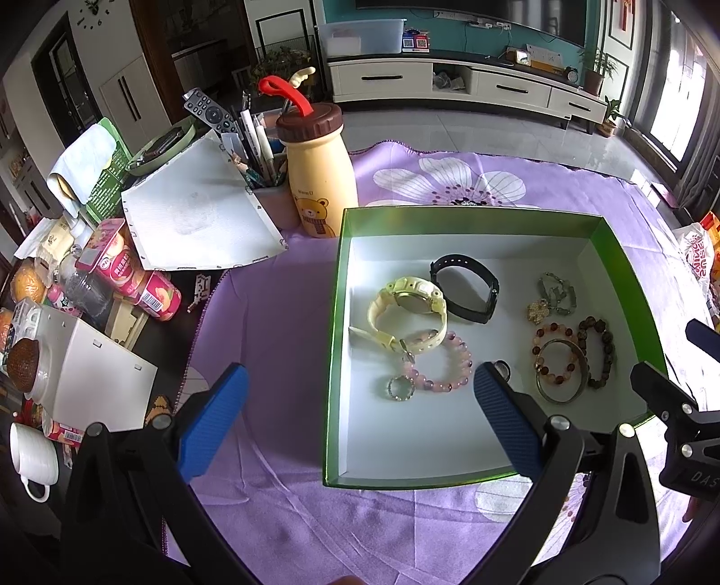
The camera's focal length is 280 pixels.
[request] How far into the scene is the cream bottle at (317, 180), counting from the camera?
[reply] 24.8cm
[request] What's the front-to-back distance from the green box at (335, 315) to the white sheet at (198, 221), relative to the camera?
[reply] 7.7cm
[request] How far away from the viewer does the black watch at (468, 288) sit?
[reply] 25.4cm
[request] How far does the cream watch at (407, 311) lie from the point of view of this shot?
[reply] 24.7cm
[request] Along the viewing direction, how far away is the pen cup at (267, 193)?
[reply] 27.5cm
[request] What's the distance from my viewpoint to pixel (372, 344)?
[reply] 23.3cm
